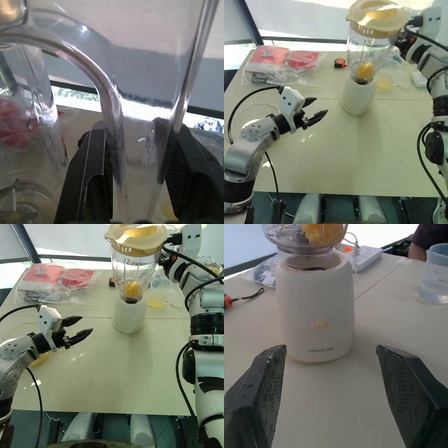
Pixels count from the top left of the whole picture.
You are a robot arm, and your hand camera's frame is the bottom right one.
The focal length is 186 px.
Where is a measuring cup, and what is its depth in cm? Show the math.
Position in the image: (444, 273)
Endpoints: (440, 243), (440, 304)
Size in the image = 304 − 243 = 61 px
Actual size ≈ 13.3 cm
Depth = focal length × actual size / size in the image = 186 × 13.3 / 61 = 40.6 cm
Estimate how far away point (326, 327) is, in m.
0.279
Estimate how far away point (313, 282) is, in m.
0.240
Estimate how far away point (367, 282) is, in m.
0.519
